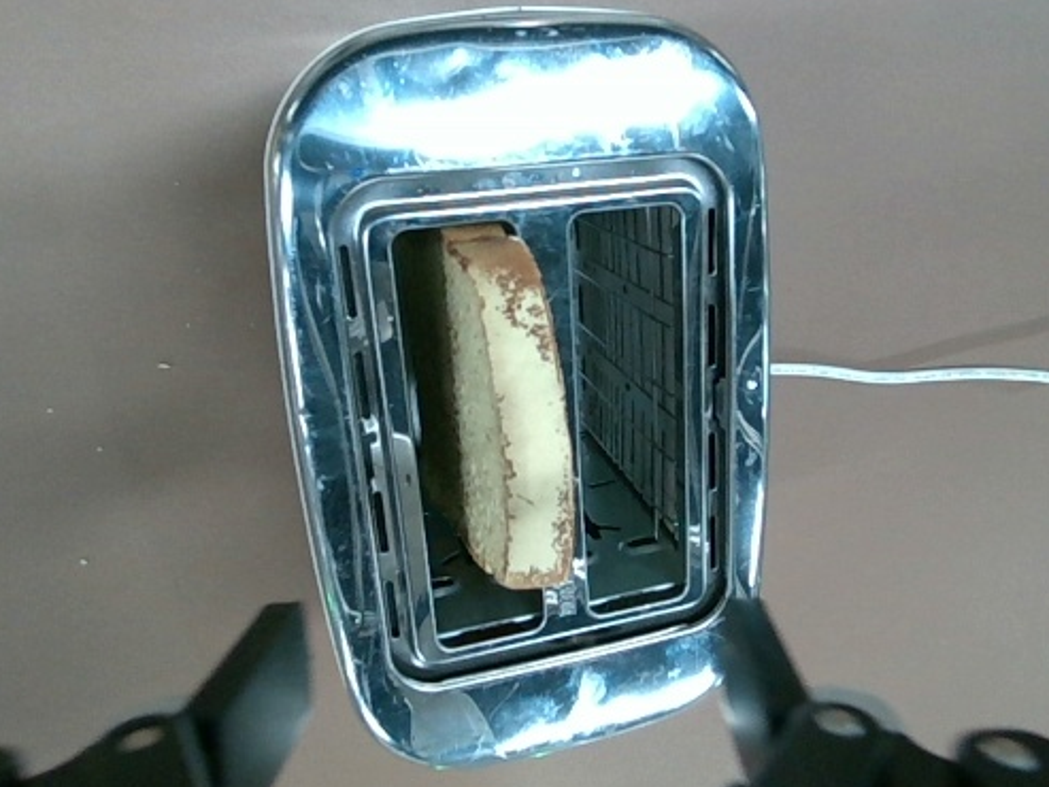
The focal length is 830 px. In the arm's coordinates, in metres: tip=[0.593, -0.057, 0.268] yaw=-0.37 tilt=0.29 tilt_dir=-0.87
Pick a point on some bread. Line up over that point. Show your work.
Bread: pixel (494, 454)
Where the gripper would land: (455, 452)
Error right in the picture ≈ 0.008 m
Error up in the picture ≈ 0.006 m
Picture right, in the arm's axes = (cos(yaw), sin(yaw)) = (cos(-0.37), sin(-0.37)) = (0.932, -0.362)
Picture up, in the arm's axes = (-sin(yaw), cos(yaw)) = (0.362, 0.932)
Move = error right × picture right + error up × picture up = 0.008 × (0.932, -0.362) + 0.006 × (0.362, 0.932) = (0.010, 0.003) m
Goal = tip + move = (0.593, -0.057) + (0.010, 0.003) = (0.603, -0.054) m
Distance to move = √(0.010² + 0.003²) = 0.010 m
Lined up before moving (within 0.02 m)? 0.010 < 0.02, so yes
